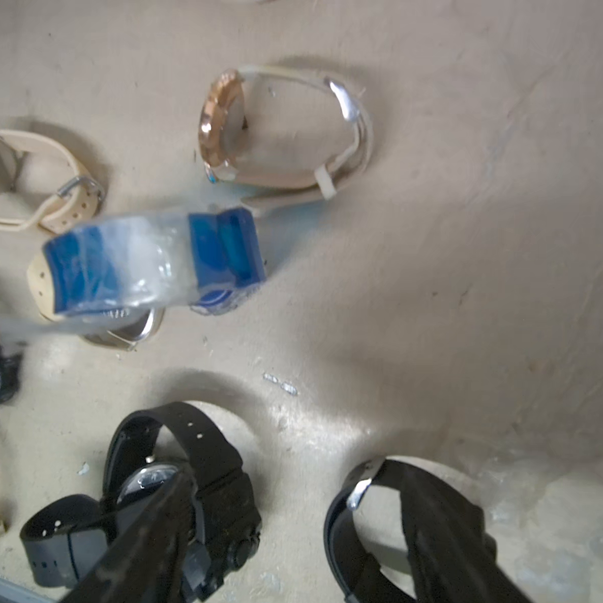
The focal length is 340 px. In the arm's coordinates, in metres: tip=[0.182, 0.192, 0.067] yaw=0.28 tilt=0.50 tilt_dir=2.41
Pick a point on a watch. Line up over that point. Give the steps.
Watch: pixel (304, 185)
Spot straight below the gripper: (335, 420)
Offset right in the picture ≈ -0.010 m
Offset up in the picture ≈ 0.091 m
Picture right, in the arm's axes = (cos(yaw), sin(yaw)) = (cos(0.28), sin(0.28)) = (0.961, 0.276)
Picture up, in the arm's axes = (-sin(yaw), cos(yaw)) = (-0.276, 0.961)
Move = offset right · picture right + offset up · picture up = -0.010 · (0.961, 0.276) + 0.091 · (-0.276, 0.961) = (-0.035, 0.085) m
New position = tip + move = (0.182, 0.192) + (-0.035, 0.085) = (0.147, 0.277) m
Distance to move = √((-0.035)² + 0.085²) = 0.092 m
Lined up before the move (within 0.02 m)? 0.092 ≥ 0.02, so no
